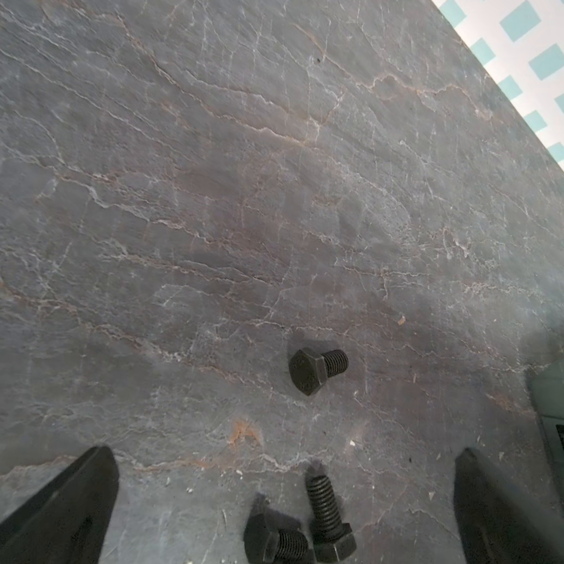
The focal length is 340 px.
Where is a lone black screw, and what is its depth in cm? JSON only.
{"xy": [316, 367], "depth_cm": 18.4}
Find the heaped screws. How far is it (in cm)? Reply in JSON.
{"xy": [293, 539], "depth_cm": 17.0}
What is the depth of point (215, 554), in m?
0.162
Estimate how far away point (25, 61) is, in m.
0.165
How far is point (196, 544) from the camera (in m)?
0.160
